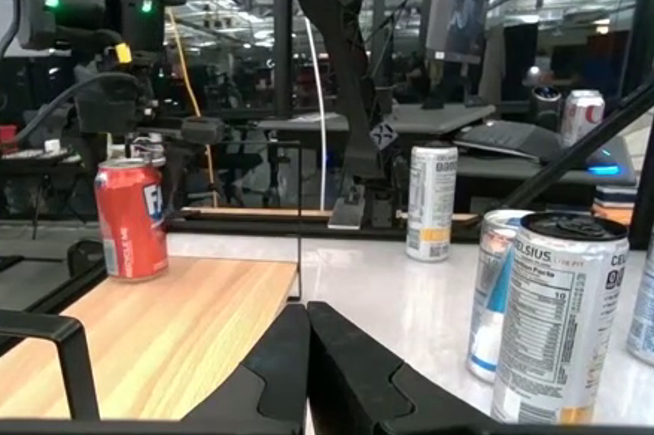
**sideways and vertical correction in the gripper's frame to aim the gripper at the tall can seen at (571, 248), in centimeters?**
right: 15.8 cm and down: 3.7 cm

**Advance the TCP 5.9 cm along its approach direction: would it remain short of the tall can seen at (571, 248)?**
yes

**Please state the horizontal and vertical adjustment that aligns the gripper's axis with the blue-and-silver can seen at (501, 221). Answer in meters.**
right: 0.179 m and down: 0.059 m

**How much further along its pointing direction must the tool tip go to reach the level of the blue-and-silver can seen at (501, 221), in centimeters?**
25.8 cm

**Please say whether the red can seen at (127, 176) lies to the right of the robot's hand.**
no

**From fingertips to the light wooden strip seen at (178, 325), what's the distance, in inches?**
12.4 in

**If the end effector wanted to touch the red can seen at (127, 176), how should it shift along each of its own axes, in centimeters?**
left: 13.5 cm, down: 4.7 cm and forward: 36.0 cm

